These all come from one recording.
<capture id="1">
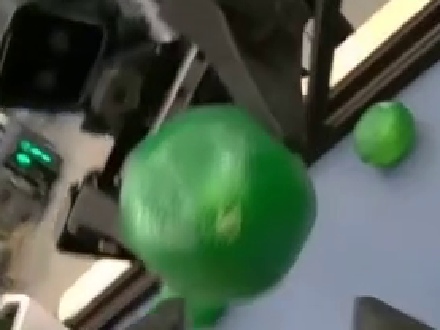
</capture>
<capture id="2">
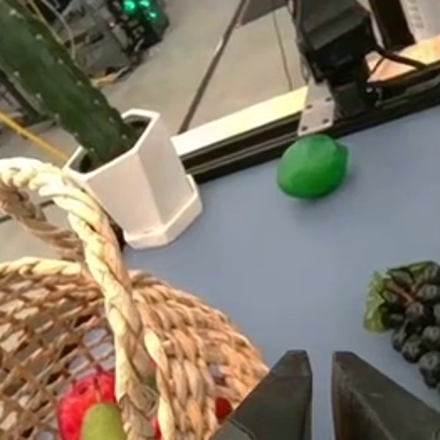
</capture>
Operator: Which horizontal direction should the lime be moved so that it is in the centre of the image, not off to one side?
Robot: left
